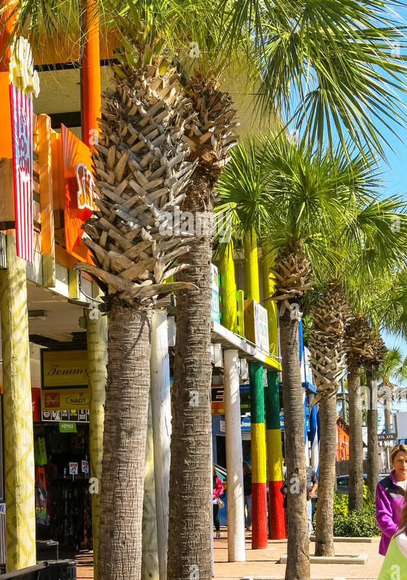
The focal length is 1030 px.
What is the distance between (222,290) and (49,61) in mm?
6850

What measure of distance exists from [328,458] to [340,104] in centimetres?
1066

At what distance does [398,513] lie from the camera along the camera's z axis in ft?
28.0

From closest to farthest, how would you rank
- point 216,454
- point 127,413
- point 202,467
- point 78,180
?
point 127,413
point 202,467
point 78,180
point 216,454

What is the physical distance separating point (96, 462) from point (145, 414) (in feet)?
16.7

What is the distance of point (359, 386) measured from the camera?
89.1 feet

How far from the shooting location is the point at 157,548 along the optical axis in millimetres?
14482

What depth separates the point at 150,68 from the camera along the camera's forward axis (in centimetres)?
787

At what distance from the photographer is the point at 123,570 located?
7.29 metres

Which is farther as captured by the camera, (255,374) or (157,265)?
(255,374)

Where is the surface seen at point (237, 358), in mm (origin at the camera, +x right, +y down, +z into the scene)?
(711, 1449, 21863)

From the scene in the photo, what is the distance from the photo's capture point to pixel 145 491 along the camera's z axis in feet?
46.8

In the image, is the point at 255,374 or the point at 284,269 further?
the point at 255,374

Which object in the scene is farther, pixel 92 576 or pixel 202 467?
pixel 92 576

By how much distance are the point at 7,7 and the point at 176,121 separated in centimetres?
152

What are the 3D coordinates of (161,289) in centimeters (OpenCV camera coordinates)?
(-30, -1, 749)

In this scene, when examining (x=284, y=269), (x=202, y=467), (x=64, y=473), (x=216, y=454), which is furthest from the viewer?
(x=216, y=454)

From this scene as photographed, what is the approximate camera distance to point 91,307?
1371 centimetres

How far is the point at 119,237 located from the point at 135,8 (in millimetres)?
1877

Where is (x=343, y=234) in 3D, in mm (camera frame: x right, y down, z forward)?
(2359, -938, 17279)

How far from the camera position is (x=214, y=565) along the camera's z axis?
19.4 m

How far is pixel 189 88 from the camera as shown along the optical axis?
10.2 meters

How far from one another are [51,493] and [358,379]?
8.48 metres
